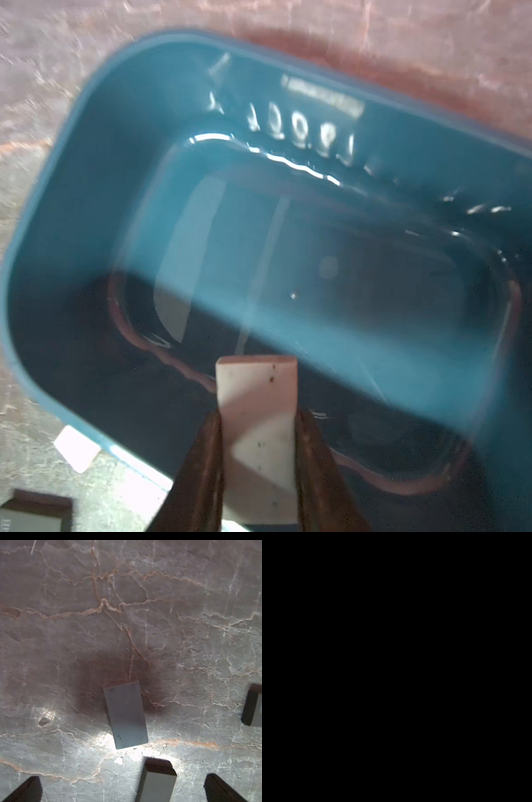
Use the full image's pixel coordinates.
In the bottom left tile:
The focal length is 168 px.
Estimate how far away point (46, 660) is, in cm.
11.6
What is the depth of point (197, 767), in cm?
14.1
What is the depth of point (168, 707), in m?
0.13
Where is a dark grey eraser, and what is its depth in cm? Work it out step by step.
Location: (154, 795)
Opposite edges: (138, 788), (171, 795)
Size in pixels = sqrt((171 - 138)^2 + (795 - 788)^2) = 34 px
True size: about 2.7 cm
Depth = focal length * true size / size in pixels = 168 * 2.7 / 34 = 13.3 cm
